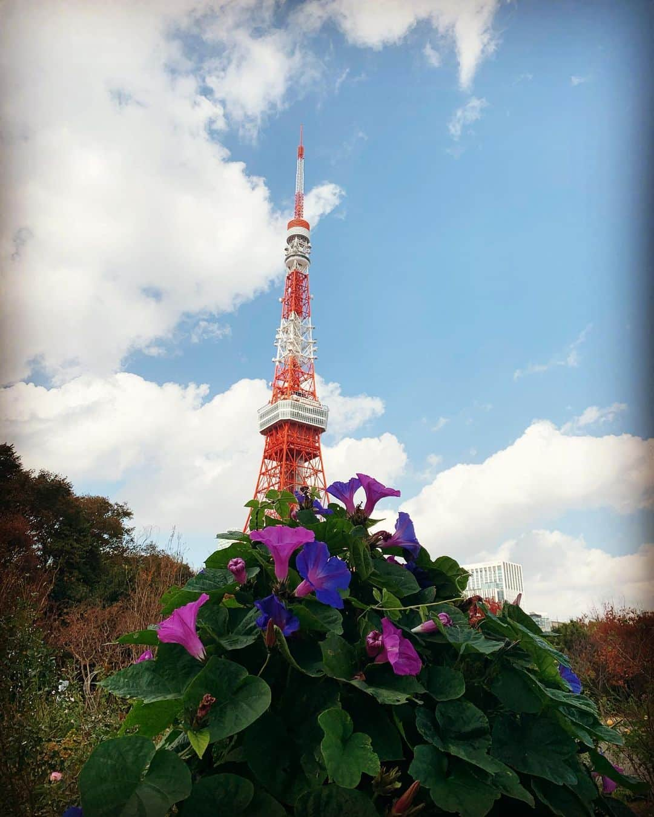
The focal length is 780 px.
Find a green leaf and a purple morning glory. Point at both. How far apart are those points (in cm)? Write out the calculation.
Green leaf: pixel (155, 676), depth ~ 81.5 cm
Purple morning glory: pixel (321, 574), depth ~ 86.4 cm
Gap across the image ~ 19.8 cm
Depth gap = 86.4 - 81.5 = 4.9 cm
Straight-line distance = sqrt(gap across the image**2 + depth gap**2) = sqrt(19.8**2 + 4.9**2) = 20.4 cm
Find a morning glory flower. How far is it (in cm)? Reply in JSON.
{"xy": [184, 628], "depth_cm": 81.6}
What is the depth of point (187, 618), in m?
0.810
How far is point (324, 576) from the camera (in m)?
0.863
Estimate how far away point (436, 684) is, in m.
0.851
